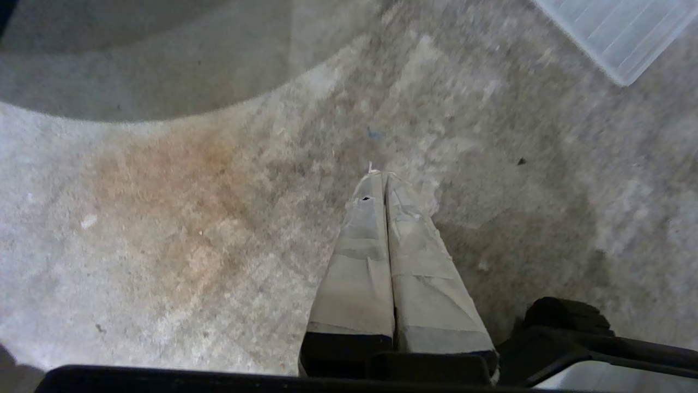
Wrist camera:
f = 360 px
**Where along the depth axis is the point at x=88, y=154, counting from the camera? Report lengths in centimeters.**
53.7 centimetres

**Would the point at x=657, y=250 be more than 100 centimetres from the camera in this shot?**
no

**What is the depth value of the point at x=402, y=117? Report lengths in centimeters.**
54.3 centimetres

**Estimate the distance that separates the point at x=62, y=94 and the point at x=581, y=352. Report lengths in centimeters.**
74.4 centimetres

